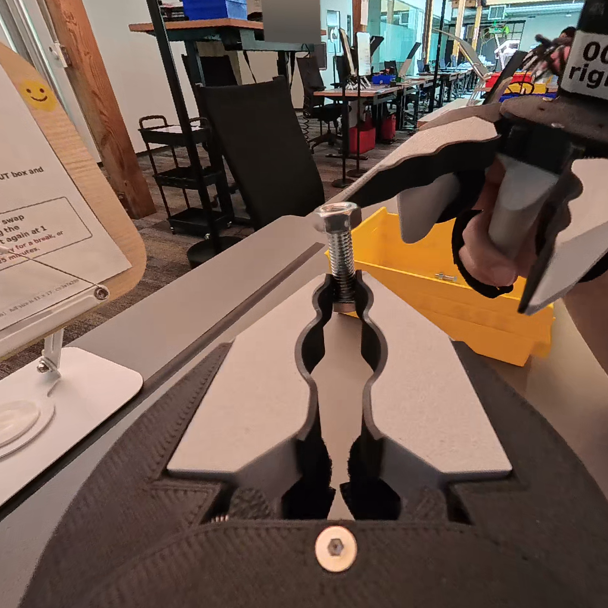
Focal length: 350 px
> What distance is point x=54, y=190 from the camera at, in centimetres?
35
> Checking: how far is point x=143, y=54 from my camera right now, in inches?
184
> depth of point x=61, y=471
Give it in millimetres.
357
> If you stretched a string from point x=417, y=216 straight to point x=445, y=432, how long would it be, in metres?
0.14
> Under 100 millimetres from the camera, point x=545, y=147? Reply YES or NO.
NO
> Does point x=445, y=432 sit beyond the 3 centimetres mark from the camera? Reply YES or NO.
YES
